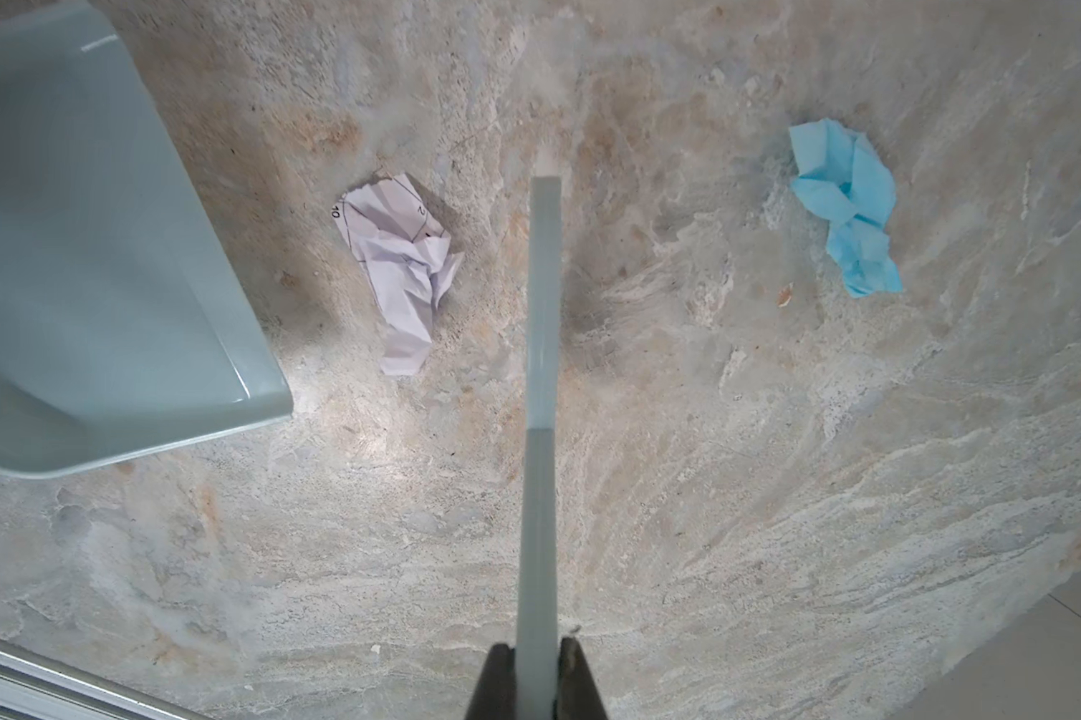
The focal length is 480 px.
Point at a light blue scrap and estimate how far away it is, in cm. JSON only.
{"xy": [844, 185], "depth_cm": 21.5}
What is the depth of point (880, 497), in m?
0.304
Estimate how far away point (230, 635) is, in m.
0.285
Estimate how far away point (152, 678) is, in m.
0.290
